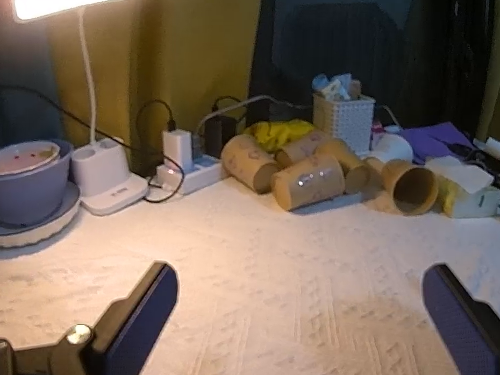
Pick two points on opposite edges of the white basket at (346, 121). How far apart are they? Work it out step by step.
Real size: about 11.9 cm
Edge pixels: (313, 122), (371, 125)
Size in pixels = sqrt((371 - 313)^2 + (125 - 122)^2) = 58 px
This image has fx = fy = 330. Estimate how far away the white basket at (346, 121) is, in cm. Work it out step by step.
Distance from the camera = focal length * real size / size in pixels = 330 * 11.9 / 58 = 67.7 cm
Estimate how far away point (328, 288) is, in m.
0.315
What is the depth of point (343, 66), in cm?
83.7
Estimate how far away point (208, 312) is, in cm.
26.8
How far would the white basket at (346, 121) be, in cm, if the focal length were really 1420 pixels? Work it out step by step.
Distance from the camera = focal length * real size / size in pixels = 1420 * 11.9 / 58 = 291.3 cm
